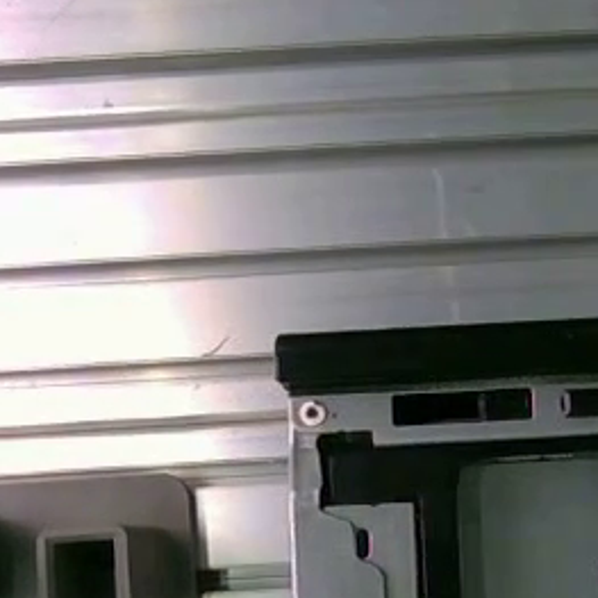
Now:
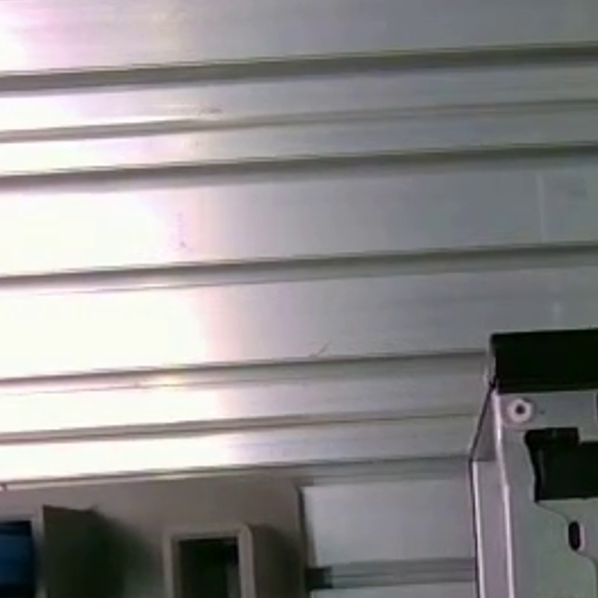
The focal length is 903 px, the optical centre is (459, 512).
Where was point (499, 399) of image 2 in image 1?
[291, 401]
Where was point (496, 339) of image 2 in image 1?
[283, 341]
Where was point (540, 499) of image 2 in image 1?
[325, 505]
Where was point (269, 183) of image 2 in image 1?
[163, 179]
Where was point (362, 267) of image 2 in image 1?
[257, 264]
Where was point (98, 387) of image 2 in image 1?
out of view
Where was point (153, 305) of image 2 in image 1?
[45, 304]
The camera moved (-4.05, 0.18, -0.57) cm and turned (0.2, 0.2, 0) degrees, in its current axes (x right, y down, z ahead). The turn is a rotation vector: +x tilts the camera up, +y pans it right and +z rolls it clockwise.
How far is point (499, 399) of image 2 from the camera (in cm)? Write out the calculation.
In image 1: (291, 401)
Lens distortion: small
With the camera's turn undone = (291, 401) rotated by (-0.2, -0.2, 0) degrees = (288, 404)
Parallax in x = 288 − 499 = -211 px
Pixels from centre = 288 − 459 = -171 px
Depth = (focal length × move right − pixels from centre × move ahead) ÷ parallax = (903 × (-4.05) − (-171) × (-0.57)) ÷ (-211) = (-3657.15 − 97.47) ÷ (-211) = -3754.62 ÷ (-211) = 17.8 cm
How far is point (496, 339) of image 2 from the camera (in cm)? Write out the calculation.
In image 1: (283, 341)
Lens distortion: small
With the camera's turn undone = (283, 341) rotated by (-0.2, -0.2, 0) degrees = (280, 344)
Parallax in x = 280 − 496 = -216 px
Pixels from centre = 280 − 459 = -179 px
Depth = (focal length × move right − pixels from centre × move ahead) ÷ parallax = (903 × (-4.05) − (-179) × (-0.57)) ÷ (-216) = (-3657.15 − 102.03) ÷ (-216) = -3759.18 ÷ (-216) = 17.4 cm
